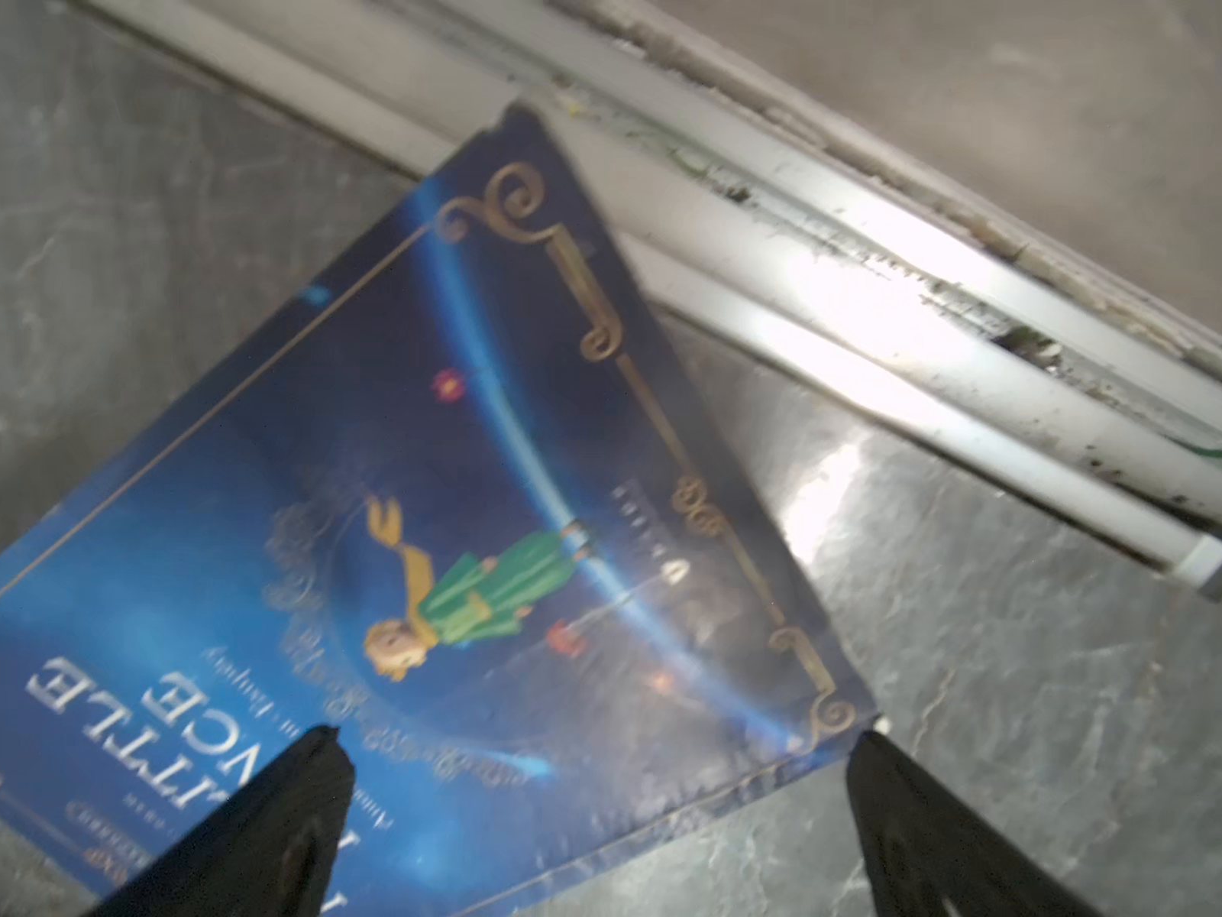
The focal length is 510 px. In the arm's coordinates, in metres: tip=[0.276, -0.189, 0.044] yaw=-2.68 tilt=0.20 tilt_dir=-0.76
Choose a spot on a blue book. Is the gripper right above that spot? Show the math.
Blue book: pixel (371, 556)
Spot straight below the gripper: (601, 659)
Error right in the picture ~ -0.049 m
Error up in the picture ~ 0.025 m
Picture right, in the arm's axes = (cos(yaw), sin(yaw)) = (cos(-2.68), sin(-2.68)) = (-0.895, -0.445)
Picture up, in the arm's axes = (-sin(yaw), cos(yaw)) = (0.445, -0.895)
Move = error right * picture right + error up * picture up = -0.049 * (-0.895, -0.445) + 0.025 * (0.445, -0.895) = (0.055, -0.001) m
Target = tip + move = (0.276, -0.189) + (0.055, -0.001) = (0.331, -0.190) m
Distance to move = sqrt(0.055**2 + (-0.001)**2) = 0.055 m
Lined up (within 0.02 m)? 0.055 >= 0.02, so no
